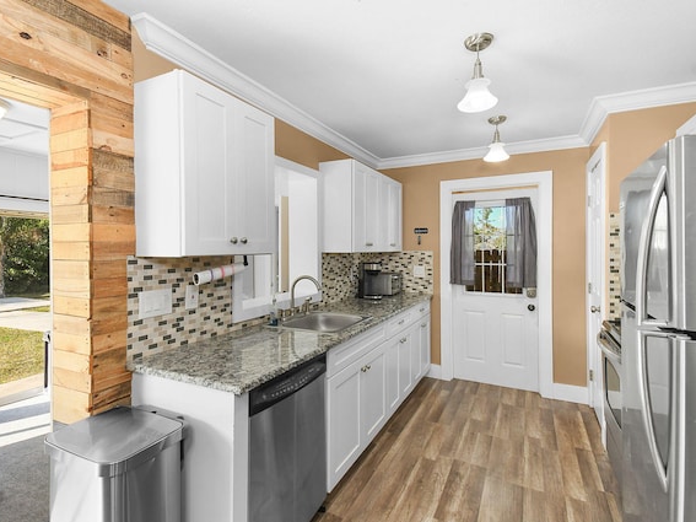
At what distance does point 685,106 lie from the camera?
8.11 feet

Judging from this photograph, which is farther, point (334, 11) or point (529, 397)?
point (529, 397)

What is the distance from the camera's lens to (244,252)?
74.8 inches

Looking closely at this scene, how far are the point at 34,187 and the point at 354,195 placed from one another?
2966 mm

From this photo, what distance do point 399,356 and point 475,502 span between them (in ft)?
3.92

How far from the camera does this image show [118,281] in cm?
164

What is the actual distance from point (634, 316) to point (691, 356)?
34cm

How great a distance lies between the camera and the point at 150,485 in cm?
128

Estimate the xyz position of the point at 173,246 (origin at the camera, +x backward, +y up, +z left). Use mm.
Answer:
(-1600, 64, 761)

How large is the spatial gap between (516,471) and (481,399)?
115 cm

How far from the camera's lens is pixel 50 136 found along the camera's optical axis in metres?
1.64

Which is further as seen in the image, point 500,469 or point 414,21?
point 500,469

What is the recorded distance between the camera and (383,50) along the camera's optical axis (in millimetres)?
1949

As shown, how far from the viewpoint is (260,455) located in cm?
149

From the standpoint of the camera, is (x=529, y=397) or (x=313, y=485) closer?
(x=313, y=485)

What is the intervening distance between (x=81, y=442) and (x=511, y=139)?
3.77m

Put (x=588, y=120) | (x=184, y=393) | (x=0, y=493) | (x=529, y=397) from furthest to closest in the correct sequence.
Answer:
(x=529, y=397) > (x=588, y=120) > (x=0, y=493) > (x=184, y=393)

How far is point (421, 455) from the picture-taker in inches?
101

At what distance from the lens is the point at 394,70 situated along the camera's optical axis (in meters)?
2.16

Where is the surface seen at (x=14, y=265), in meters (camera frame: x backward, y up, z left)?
(-3.17, -0.04, 2.91)

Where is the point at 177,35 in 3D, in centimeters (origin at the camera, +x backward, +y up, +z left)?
(-177, 109, 83)

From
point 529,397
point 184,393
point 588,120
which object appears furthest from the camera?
point 529,397

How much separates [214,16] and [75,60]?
1.99 feet
